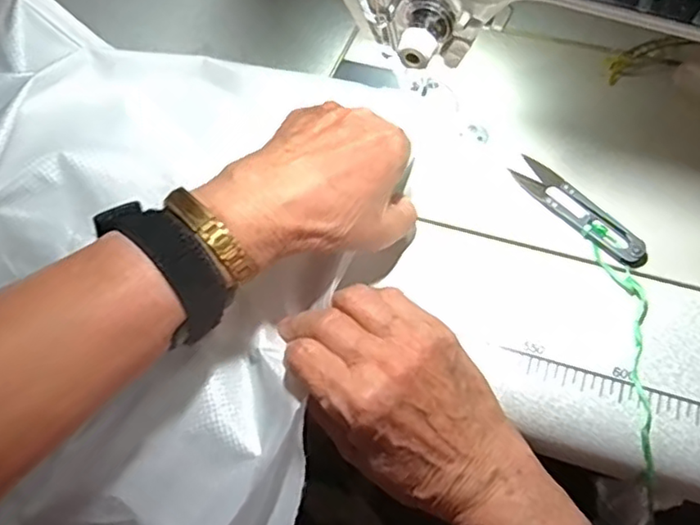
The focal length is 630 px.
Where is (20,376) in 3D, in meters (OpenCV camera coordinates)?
(-0.120, 0.042, 0.254)

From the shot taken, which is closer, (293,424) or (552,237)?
(293,424)

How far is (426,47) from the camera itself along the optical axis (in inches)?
11.30

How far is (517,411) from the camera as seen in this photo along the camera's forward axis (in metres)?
0.324

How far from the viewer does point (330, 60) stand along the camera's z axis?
0.452m

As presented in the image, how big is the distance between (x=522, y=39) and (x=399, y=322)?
25.2 cm

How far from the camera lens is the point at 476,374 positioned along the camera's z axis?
1.045 feet

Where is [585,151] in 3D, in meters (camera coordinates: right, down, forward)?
(0.153, -0.072, 0.388)

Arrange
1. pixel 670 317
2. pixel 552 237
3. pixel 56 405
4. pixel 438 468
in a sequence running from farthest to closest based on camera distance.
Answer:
pixel 552 237, pixel 670 317, pixel 438 468, pixel 56 405

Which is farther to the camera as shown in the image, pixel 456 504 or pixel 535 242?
pixel 535 242

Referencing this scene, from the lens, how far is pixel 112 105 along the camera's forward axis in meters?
0.390

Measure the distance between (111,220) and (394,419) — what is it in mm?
155

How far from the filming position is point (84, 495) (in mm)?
342

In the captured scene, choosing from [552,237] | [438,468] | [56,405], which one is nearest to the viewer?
[56,405]

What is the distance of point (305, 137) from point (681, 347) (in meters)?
0.229

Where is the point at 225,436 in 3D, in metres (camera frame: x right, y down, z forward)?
(-0.061, 0.088, 0.332)

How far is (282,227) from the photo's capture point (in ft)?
0.976

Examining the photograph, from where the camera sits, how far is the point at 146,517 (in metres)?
0.335

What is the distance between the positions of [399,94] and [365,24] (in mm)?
81

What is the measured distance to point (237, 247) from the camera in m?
0.289

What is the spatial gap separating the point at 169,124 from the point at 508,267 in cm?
21.9

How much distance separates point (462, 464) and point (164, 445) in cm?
15.0

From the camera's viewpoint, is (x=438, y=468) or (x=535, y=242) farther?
(x=535, y=242)
